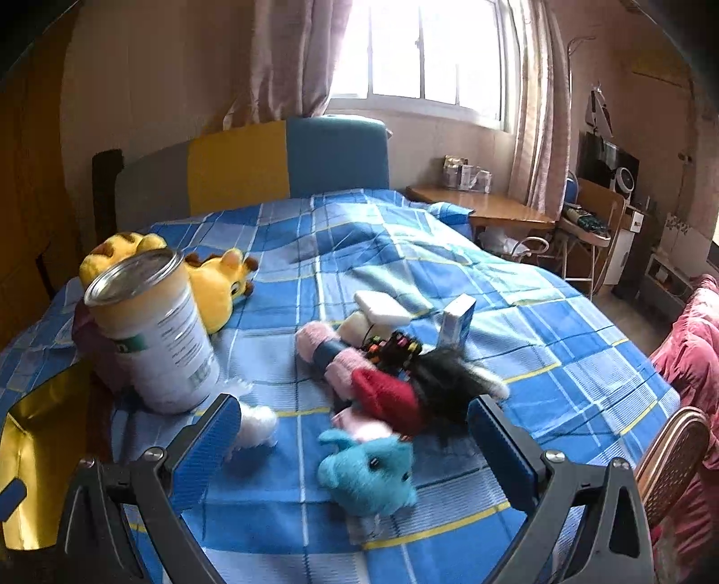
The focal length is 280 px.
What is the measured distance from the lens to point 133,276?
8.48 inches

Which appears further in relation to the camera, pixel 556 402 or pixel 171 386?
pixel 556 402

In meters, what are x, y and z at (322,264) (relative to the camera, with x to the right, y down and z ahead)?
(-0.077, -0.057, 0.572)

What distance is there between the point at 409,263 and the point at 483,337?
216 mm

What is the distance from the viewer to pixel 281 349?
0.364m

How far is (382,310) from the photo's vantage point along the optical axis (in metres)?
0.373

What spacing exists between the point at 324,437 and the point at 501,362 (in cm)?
26.2

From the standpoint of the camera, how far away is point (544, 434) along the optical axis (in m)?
0.233

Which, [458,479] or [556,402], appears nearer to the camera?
[458,479]

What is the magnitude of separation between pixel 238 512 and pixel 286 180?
3.094ft

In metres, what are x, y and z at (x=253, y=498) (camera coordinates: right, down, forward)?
(-0.096, 0.184, 0.184)

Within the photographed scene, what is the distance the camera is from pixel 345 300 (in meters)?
0.466

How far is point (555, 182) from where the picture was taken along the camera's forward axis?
119.2 cm

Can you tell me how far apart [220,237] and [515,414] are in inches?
29.41

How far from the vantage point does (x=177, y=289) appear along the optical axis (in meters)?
0.233

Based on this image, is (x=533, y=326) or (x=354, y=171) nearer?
(x=533, y=326)

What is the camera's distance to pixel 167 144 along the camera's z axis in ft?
2.930

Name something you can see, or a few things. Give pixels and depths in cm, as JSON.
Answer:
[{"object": "tall protein can", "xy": [152, 332], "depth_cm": 20.9}, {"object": "white fluffy wad", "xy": [255, 425], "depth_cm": 22.1}, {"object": "blue carton", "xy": [457, 321], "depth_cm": 32.2}, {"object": "desk", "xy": [481, 208], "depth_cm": 98.6}, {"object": "yellow plush animal", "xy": [210, 280], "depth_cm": 34.6}, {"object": "small white box", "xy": [382, 308], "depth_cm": 38.0}]
